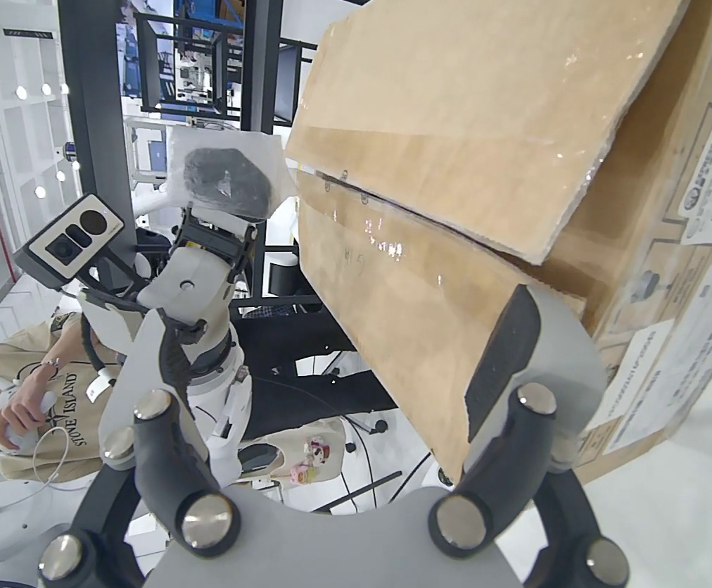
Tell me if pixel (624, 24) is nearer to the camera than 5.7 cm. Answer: no
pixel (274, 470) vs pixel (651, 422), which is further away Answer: pixel (274, 470)
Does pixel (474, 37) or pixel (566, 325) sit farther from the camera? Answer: pixel (474, 37)
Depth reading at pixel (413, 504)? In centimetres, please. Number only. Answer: 6.3
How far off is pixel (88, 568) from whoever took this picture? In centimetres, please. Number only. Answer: 5.8
